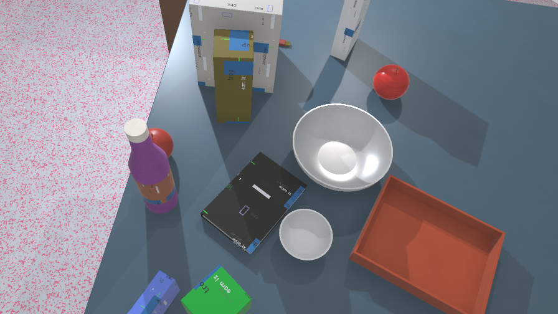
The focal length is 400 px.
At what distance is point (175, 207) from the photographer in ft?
2.447

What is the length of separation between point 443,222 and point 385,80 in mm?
319

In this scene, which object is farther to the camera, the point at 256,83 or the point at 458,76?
the point at 458,76

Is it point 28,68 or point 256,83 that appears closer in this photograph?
point 256,83

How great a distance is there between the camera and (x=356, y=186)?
0.778 meters

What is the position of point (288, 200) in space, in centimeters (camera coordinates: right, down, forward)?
(1.7, 8.2, 75.5)

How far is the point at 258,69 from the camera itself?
33.24 inches

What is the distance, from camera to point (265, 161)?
79.5 cm

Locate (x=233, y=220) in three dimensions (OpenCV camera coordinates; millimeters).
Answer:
(-82, 114, 725)

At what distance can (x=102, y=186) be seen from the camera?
1704 mm

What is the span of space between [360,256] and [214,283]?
0.264 meters

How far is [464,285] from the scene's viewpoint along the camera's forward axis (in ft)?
2.352

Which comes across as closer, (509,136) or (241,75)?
(241,75)

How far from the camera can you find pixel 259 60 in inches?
32.32

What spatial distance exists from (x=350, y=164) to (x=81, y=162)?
53.78 inches

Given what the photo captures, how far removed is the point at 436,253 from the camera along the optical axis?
0.743 metres

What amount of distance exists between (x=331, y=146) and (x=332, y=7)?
1.450ft
